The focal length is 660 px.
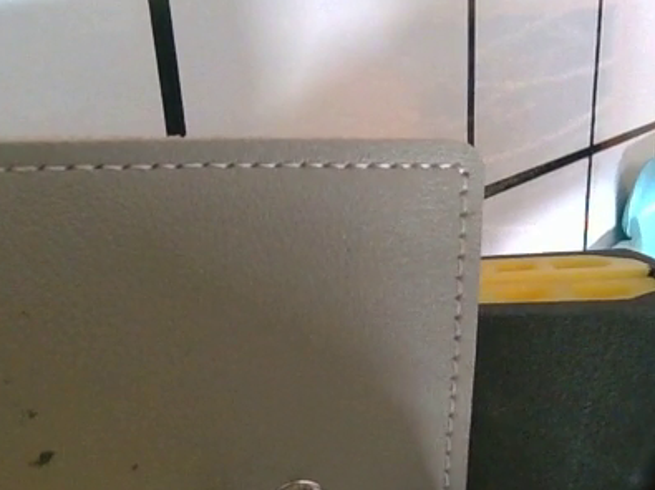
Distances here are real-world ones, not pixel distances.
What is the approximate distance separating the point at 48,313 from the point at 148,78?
0.043 meters

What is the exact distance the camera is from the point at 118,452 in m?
0.083

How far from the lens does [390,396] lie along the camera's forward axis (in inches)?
3.62

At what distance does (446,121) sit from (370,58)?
0.037 meters

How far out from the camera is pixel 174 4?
106 millimetres

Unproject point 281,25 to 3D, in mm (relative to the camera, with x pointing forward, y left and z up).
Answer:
(124, 9, 40)

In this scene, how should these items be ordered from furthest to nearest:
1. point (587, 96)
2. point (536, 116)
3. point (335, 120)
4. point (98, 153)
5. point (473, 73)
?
point (587, 96)
point (536, 116)
point (473, 73)
point (335, 120)
point (98, 153)

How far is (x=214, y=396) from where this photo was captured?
0.279 ft

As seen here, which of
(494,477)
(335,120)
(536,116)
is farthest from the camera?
(536,116)

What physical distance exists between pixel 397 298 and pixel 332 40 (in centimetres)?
6.8

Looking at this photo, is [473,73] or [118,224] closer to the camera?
[118,224]

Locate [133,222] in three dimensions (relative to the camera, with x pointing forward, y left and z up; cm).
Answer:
(7.8, 2.3, 0.3)

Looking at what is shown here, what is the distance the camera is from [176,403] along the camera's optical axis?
3.30 inches

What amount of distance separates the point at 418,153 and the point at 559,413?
0.044 meters

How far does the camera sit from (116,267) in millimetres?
78

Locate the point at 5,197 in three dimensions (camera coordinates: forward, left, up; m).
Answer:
(0.075, 0.036, 0.005)

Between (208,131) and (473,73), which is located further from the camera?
(473,73)

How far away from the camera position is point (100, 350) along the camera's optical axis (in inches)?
3.15

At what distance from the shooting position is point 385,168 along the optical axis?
8.7cm

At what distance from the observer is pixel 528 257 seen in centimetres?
14.6

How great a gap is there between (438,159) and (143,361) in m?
0.046

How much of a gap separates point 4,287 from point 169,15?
0.052 metres

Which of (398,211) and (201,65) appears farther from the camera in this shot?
(201,65)
